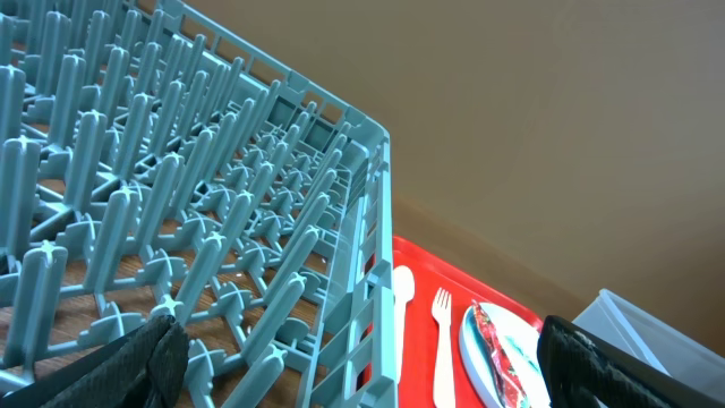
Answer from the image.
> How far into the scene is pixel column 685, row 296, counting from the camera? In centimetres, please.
approx. 72.2 cm
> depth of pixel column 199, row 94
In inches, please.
approx. 14.9 in
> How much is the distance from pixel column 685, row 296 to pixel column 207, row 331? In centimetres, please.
approx. 88.8 cm
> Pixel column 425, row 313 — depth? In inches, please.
approx. 16.1 in
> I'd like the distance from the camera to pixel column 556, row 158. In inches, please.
approx. 23.6 in
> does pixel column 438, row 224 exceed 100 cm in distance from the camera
no
